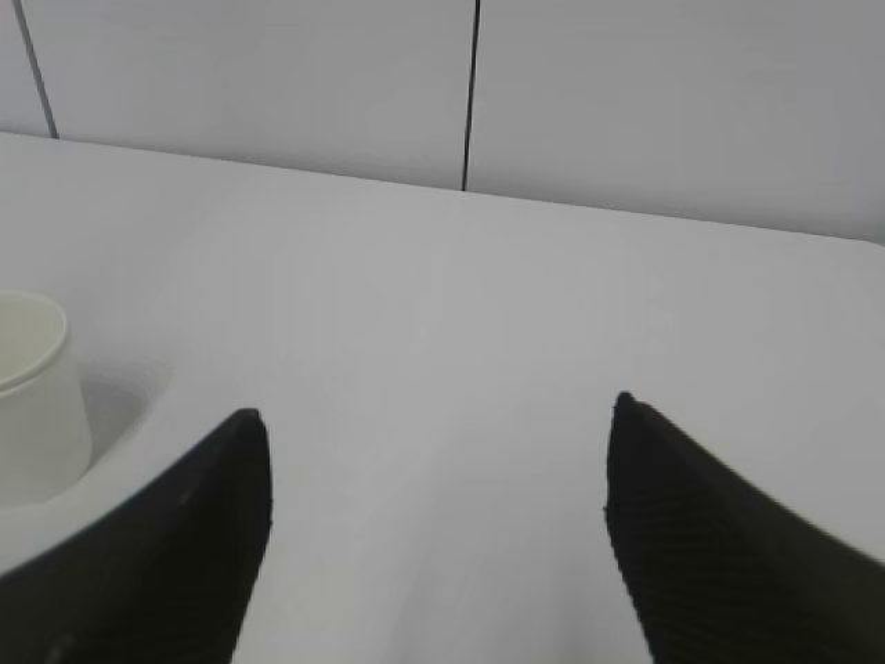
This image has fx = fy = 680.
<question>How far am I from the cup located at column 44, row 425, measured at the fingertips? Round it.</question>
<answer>28 cm.</answer>
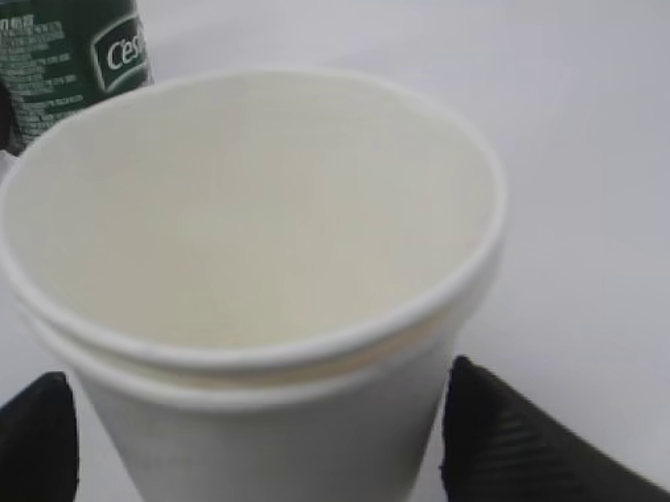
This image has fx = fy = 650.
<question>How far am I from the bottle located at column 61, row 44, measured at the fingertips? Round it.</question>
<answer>18 cm.</answer>
